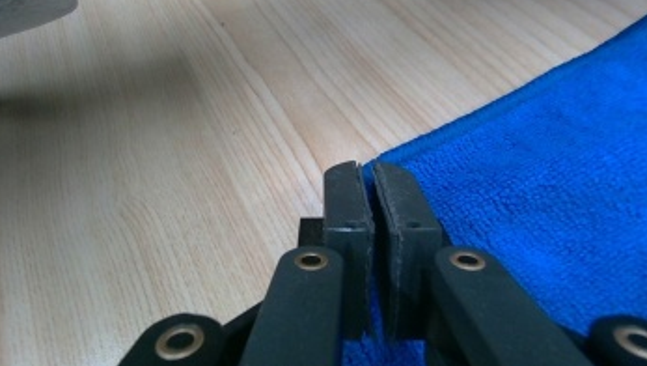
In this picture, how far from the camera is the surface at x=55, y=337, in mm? Approximately 122mm.
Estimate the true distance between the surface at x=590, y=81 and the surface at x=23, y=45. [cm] Approximately 25.2cm.
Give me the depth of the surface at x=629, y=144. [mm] Approximately 131mm.
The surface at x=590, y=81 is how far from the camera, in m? Approximately 0.147m.
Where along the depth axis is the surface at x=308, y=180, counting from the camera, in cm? Approximately 13.9cm.
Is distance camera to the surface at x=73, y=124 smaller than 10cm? No.
